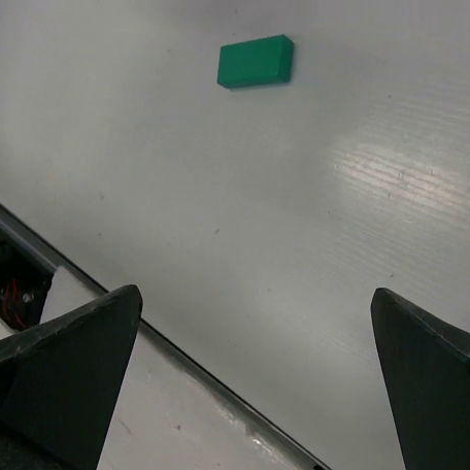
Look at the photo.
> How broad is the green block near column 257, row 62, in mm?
around 32 mm
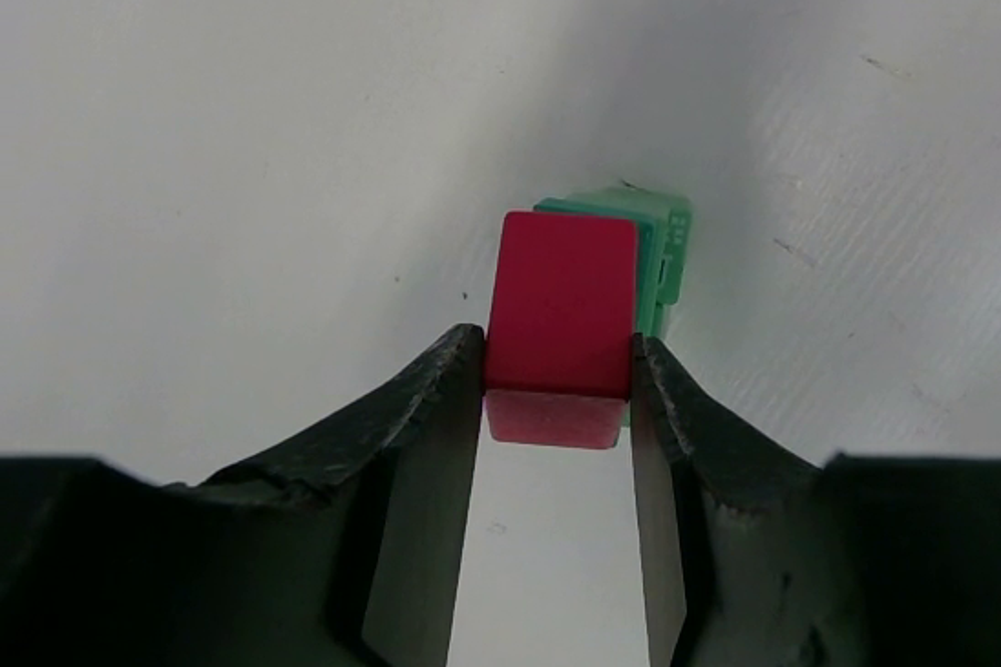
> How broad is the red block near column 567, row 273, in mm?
around 29 mm
